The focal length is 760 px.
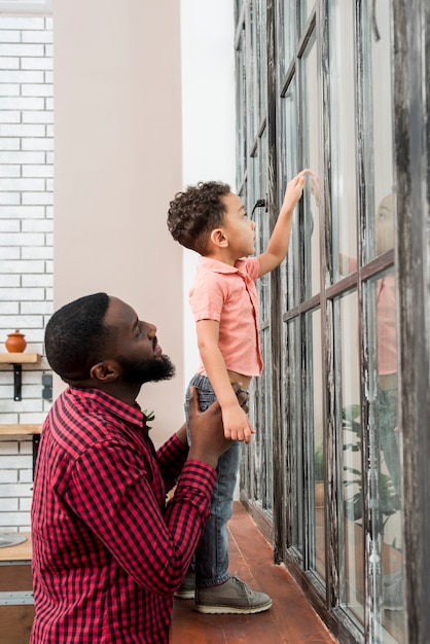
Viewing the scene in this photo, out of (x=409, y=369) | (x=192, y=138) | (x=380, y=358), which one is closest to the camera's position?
(x=409, y=369)

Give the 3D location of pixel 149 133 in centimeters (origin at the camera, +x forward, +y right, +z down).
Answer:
(370, -32, -92)

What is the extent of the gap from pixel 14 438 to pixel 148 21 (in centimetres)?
260

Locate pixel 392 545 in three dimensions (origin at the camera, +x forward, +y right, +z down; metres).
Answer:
(1.16, 0.27, 0.34)

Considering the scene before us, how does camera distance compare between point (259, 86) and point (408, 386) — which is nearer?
point (408, 386)

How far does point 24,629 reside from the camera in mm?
3721

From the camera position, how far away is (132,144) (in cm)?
369

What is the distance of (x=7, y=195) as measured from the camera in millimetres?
4848

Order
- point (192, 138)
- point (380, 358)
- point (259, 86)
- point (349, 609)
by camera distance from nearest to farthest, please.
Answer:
point (380, 358), point (349, 609), point (259, 86), point (192, 138)

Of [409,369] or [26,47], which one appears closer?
[409,369]

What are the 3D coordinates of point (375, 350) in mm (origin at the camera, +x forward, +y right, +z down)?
(1251, 266, 47)

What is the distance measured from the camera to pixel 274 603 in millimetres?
1792

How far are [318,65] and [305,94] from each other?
23cm

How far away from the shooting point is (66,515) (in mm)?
1239

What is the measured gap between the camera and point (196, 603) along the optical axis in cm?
176

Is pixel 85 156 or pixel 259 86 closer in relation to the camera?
pixel 259 86

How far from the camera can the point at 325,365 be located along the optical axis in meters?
1.60

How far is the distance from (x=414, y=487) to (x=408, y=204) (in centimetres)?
32

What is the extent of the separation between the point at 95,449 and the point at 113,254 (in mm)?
2494

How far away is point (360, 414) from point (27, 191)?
3.95 meters

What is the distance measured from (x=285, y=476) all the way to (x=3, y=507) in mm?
3066

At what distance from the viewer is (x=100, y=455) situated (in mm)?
1201

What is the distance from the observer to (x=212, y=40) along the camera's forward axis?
12.0ft
